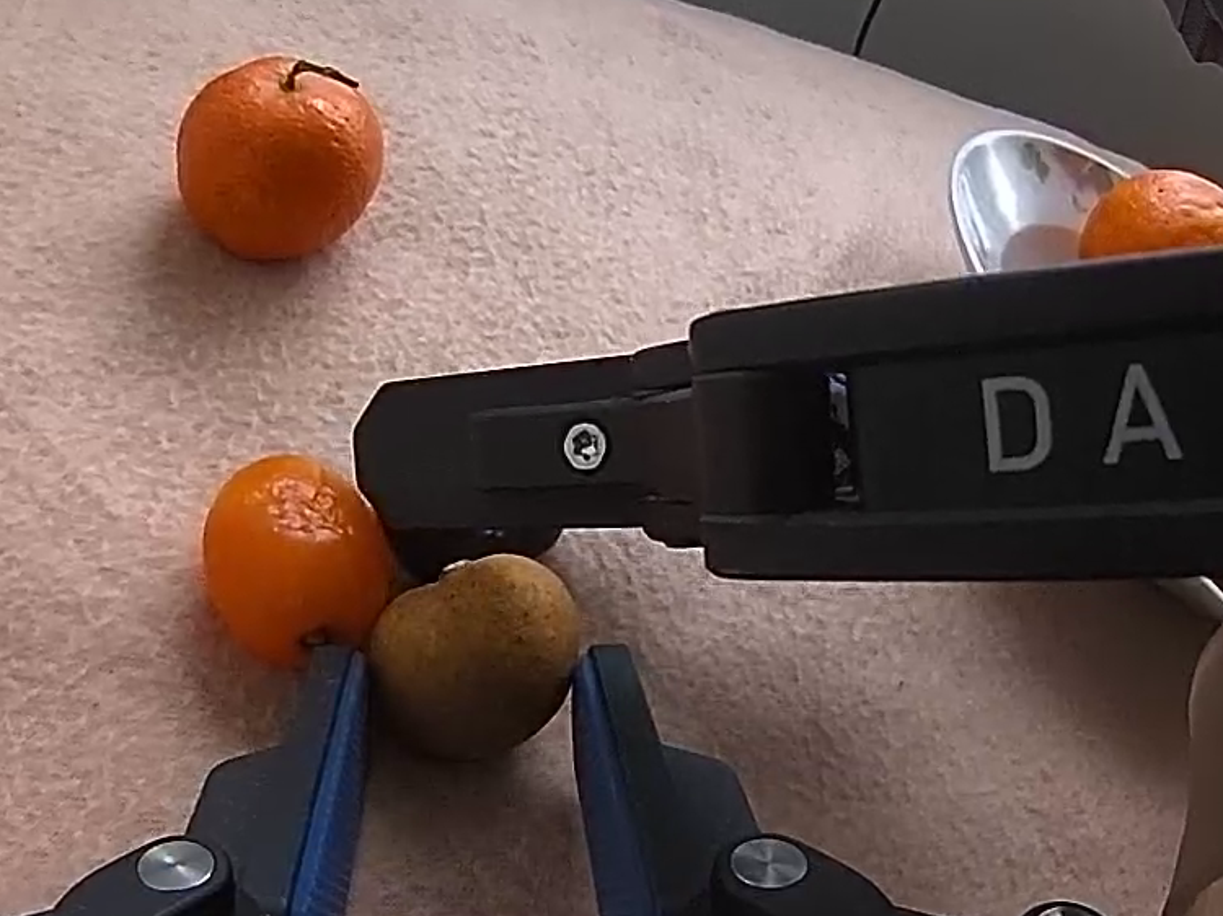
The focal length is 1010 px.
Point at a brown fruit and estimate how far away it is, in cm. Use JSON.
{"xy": [476, 654], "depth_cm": 11.6}
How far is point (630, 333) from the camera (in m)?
0.189
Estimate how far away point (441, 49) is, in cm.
23.3
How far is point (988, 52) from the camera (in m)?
0.470
